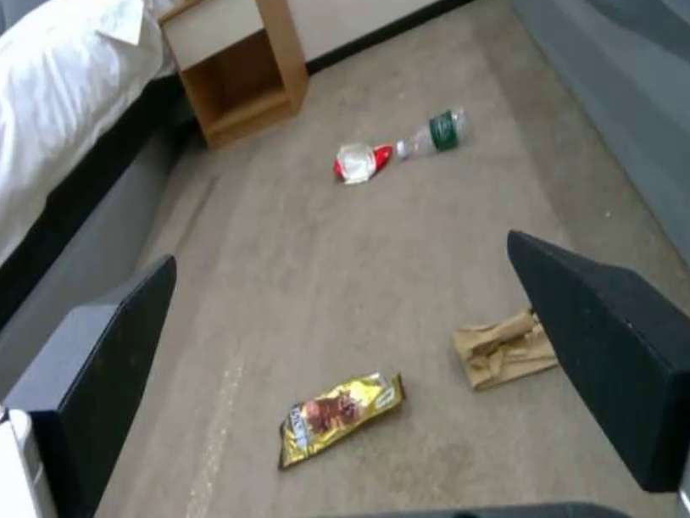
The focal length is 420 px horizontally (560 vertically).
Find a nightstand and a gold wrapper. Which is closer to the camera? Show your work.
Nightstand: pixel (232, 40), depth ~ 153.8 cm
Gold wrapper: pixel (319, 421), depth ~ 64.6 cm
Compare the depths: 64.6 < 153.8
Closer: gold wrapper
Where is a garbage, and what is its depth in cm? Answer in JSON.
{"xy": [512, 349], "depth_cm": 57.2}
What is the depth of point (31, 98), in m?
1.03
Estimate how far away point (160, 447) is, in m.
0.76
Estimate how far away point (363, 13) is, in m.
1.75
